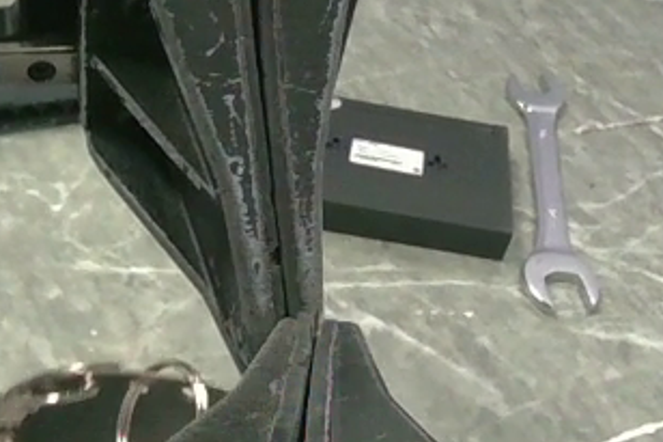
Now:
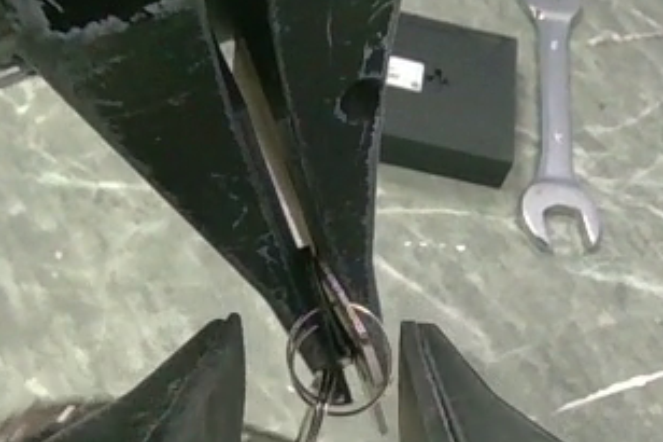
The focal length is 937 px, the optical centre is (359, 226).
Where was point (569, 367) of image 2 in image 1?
[580, 418]
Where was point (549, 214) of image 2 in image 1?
[550, 281]
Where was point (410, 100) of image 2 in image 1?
[413, 183]
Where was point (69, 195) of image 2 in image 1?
[102, 279]
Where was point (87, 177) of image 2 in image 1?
[118, 264]
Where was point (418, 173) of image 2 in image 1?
[425, 250]
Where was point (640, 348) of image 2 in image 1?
[647, 398]
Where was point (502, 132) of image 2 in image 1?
[500, 209]
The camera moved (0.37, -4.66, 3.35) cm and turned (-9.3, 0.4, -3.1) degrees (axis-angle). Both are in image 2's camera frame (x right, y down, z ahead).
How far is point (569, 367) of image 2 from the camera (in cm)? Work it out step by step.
In image 1: (580, 418)
Lens distortion: small
With the camera's turn undone = (580, 418) rotated by (9.3, -0.4, 3.1) degrees = (562, 274)
Disparity in y = 274 − 367 = -93 px
Pixels from centre = 274 − 226 = 48 px
Depth = (focal length × move down − pixels from centre × move ahead) / disparity = (937 × (-4.66) − 48 × 3.35) / (-93) = (-4366.42 − 160.8) / (-93) = -4527.22 / (-93) = 48.7 cm
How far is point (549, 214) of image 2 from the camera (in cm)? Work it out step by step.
In image 1: (550, 281)
Lens distortion: small
With the camera's turn undone = (550, 281) rotated by (9.3, -0.4, 3.1) degrees = (545, 139)
Disparity in y = 139 − 214 = -75 px
Pixels from centre = 139 − 226 = -87 px
Depth = (focal length × move down − pixels from centre × move ahead) / disparity = (937 × (-4.66) − (-87) × 3.35) / (-75) = (-4366.42 − (-291.45)) / (-75) = -4074.97 / (-75) = 54.3 cm
